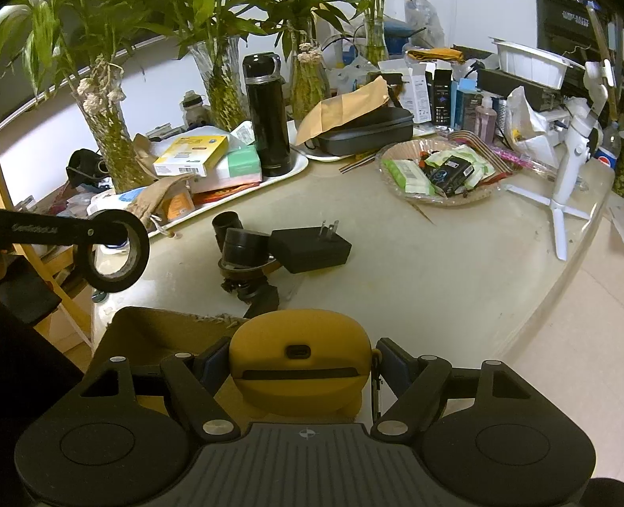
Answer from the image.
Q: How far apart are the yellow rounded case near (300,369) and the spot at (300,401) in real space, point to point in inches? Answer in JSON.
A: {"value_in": 0.5}
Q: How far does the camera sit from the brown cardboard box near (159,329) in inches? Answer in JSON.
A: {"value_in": 10.4}
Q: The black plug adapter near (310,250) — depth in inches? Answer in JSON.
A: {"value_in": 13.0}
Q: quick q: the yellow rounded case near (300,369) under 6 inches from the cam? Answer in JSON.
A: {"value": true}
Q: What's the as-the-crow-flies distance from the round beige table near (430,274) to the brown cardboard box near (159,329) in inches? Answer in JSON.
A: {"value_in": 12.4}
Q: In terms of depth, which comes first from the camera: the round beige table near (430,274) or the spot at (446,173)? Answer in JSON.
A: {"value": "round beige table near (430,274)"}
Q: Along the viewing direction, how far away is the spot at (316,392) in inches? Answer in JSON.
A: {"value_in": 4.3}
